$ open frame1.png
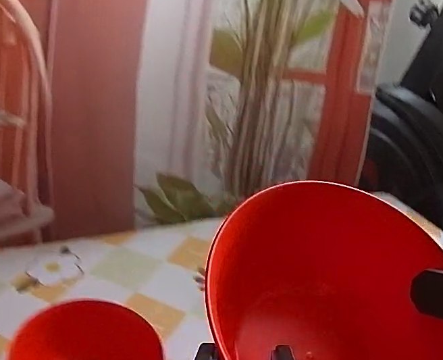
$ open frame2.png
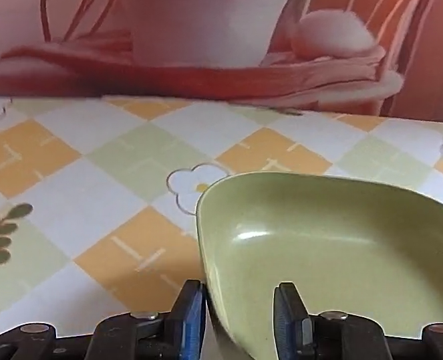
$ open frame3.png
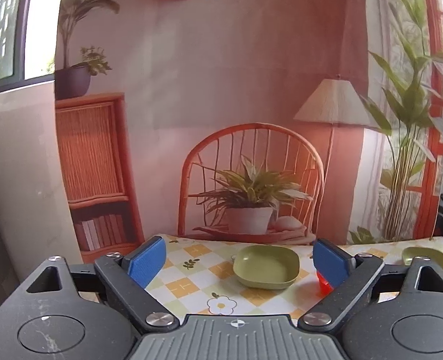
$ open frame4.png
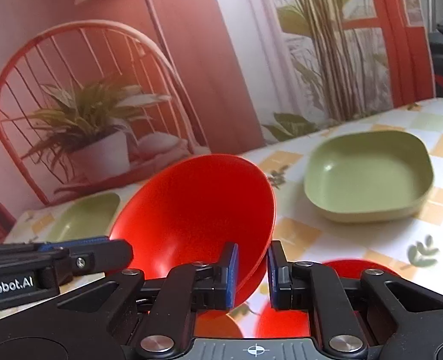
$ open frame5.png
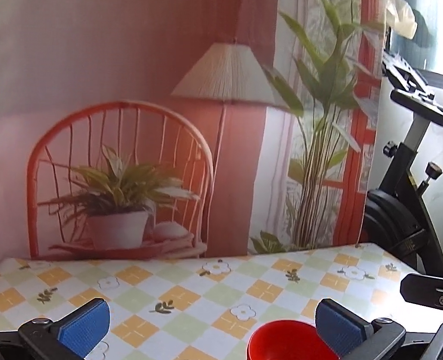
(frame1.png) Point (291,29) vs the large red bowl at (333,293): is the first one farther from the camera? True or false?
True.
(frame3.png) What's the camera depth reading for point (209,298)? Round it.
0.52 meters.
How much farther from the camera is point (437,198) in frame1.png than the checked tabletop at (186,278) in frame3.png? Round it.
0.23 meters.
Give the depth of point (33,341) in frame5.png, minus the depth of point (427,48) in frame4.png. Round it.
-0.46 meters.
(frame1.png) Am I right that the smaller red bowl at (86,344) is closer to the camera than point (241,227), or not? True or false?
False.
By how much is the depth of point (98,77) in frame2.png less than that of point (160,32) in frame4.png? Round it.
0.11 meters.
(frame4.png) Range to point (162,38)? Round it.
0.53 meters.
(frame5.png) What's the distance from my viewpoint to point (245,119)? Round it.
0.73 meters.
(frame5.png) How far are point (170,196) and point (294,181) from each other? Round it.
0.34 meters.
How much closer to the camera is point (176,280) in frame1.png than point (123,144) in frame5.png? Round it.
0.13 meters.
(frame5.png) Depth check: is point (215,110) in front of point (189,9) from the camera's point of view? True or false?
False.
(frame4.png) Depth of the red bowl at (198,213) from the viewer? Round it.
0.21 meters.
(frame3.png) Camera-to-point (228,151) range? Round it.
0.71 meters.
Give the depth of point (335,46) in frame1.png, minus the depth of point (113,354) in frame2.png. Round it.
0.64 meters.
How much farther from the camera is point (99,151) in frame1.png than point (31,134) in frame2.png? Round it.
0.32 meters.
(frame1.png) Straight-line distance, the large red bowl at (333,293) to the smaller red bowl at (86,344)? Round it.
0.25 meters.
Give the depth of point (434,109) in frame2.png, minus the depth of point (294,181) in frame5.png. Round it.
-0.31 meters.
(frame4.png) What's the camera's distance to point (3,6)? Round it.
0.43 meters.
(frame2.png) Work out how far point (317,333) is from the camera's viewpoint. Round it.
0.11 meters.
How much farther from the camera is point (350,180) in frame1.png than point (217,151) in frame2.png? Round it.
0.53 meters.
